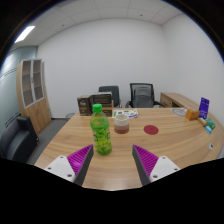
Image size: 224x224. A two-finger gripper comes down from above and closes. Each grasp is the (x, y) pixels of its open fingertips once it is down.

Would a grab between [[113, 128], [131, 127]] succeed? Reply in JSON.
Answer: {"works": false, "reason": "misses"}

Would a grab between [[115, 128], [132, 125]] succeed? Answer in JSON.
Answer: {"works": false, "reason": "slips"}

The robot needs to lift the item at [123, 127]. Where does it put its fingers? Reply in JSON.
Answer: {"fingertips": [[113, 122], [130, 122]]}

